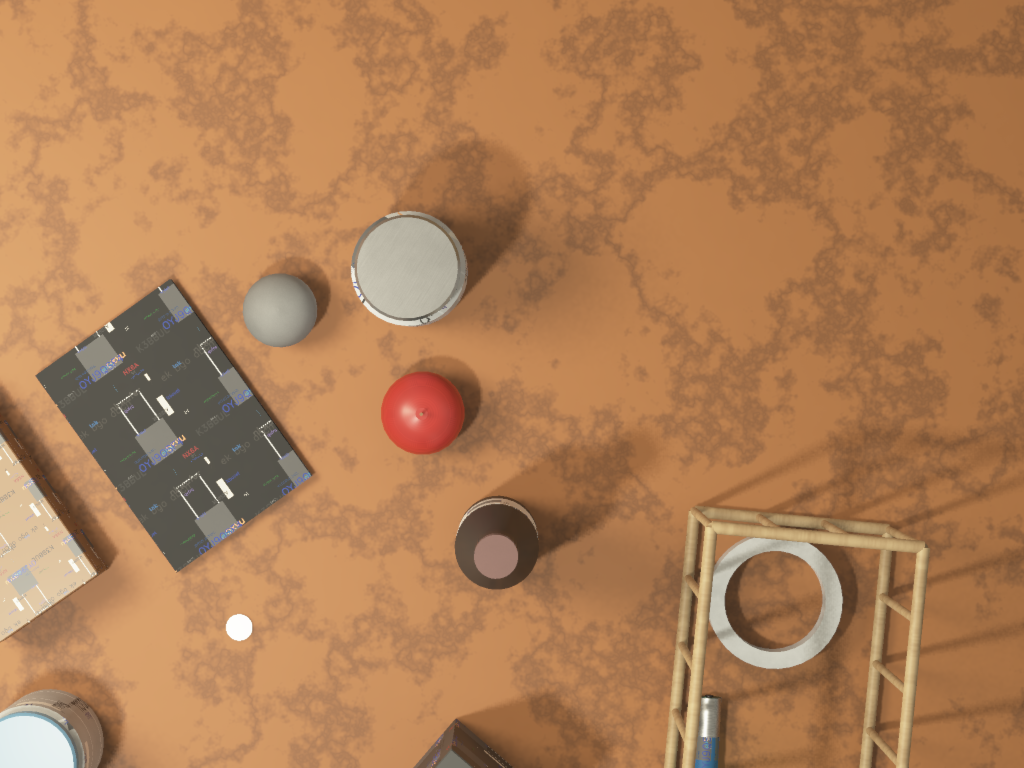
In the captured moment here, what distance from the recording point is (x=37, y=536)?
7.355ft

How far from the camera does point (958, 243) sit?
2297 millimetres

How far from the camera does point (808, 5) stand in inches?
90.34

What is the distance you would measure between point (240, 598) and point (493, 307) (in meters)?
0.292

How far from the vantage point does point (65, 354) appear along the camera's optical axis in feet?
7.507

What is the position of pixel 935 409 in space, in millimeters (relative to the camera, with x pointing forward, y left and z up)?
(2299, -320, -19)

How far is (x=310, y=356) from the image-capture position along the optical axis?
7.541ft

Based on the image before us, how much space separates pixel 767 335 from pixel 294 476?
37.2cm

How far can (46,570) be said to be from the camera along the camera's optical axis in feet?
7.356

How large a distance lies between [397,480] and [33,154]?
14.53 inches

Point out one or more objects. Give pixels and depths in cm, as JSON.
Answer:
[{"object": "coin", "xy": [239, 627], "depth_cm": 229.9}, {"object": "ball", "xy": [279, 310], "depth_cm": 224.2}]

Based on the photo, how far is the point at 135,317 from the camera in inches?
90.07

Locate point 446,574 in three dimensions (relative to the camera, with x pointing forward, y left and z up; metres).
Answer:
(2.301, 0.050, -0.144)

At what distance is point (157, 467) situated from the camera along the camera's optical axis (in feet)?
7.511

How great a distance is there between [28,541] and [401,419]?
0.949 feet
